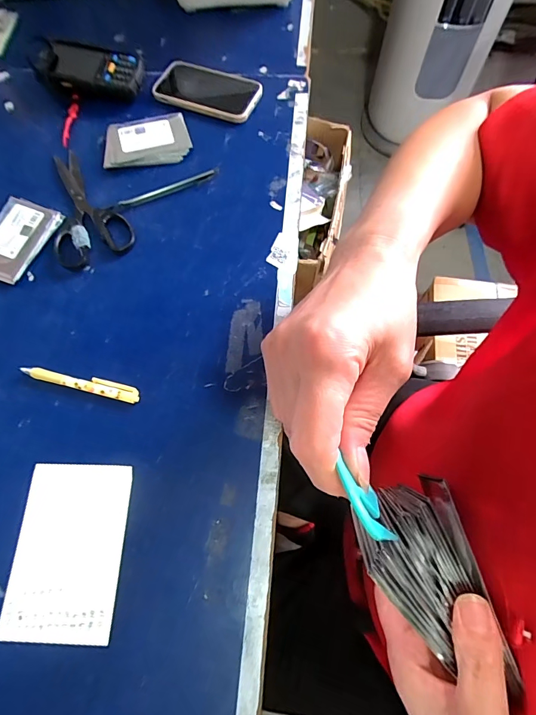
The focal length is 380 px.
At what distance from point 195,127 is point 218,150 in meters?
0.055

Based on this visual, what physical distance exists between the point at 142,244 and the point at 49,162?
0.205m

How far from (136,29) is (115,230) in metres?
0.440

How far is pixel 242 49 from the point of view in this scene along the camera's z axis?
0.627m

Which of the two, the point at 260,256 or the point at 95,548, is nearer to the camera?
the point at 95,548

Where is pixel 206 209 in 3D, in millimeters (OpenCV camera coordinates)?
(-80, -191, 487)

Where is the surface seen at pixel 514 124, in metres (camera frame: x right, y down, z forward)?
(0.166, -0.156, 0.253)

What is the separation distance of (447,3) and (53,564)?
1.623 metres

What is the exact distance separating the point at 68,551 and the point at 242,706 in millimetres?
199

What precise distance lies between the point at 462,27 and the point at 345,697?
1.620m

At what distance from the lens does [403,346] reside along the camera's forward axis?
6.98 inches

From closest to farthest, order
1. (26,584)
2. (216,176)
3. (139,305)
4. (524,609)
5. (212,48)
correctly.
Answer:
(524,609), (26,584), (139,305), (216,176), (212,48)

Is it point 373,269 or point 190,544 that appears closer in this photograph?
point 373,269

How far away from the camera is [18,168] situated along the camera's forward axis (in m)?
0.518

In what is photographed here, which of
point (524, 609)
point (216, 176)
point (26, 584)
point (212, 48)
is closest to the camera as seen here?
point (524, 609)

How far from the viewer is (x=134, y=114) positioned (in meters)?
0.562

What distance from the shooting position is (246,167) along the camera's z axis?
19.87 inches

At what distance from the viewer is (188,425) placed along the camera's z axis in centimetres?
38.3

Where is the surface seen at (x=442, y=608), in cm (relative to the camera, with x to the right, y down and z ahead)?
(9.4, 13.5, 20.1)

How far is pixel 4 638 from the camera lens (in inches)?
12.67

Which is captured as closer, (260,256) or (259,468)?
(259,468)

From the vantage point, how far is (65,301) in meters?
0.443

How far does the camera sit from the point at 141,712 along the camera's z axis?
301 millimetres
